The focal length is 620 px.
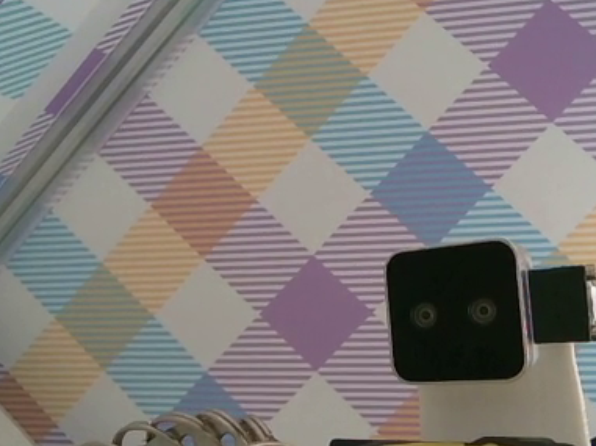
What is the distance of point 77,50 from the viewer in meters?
0.659

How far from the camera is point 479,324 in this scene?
17.6cm

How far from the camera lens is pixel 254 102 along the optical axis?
688 mm

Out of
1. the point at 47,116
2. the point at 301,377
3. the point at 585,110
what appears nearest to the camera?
the point at 585,110

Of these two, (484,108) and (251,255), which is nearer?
(484,108)

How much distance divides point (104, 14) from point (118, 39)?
0.042 metres

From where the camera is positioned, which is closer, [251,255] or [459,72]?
[459,72]

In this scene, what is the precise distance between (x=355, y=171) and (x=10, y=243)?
1.358 ft

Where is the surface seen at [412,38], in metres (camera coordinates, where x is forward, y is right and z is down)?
(0.649, 0.119, -0.190)

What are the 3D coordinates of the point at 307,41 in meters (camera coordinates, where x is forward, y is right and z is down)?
(0.678, 0.011, -0.193)

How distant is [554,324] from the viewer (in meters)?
0.173

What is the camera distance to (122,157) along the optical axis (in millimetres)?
721

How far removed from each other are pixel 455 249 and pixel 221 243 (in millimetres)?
520

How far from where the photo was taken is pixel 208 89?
0.702m

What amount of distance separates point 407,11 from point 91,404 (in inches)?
21.93

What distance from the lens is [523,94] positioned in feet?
2.022

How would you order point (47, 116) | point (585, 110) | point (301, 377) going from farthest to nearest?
1. point (47, 116)
2. point (301, 377)
3. point (585, 110)

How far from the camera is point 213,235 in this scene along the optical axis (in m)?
0.689

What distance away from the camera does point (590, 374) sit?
1.907 ft

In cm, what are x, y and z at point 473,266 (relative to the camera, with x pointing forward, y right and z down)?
(17.9, 5.2, 1.3)

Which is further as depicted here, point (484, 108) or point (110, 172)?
point (110, 172)

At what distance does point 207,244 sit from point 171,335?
110 millimetres

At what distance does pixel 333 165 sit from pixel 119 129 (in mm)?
253
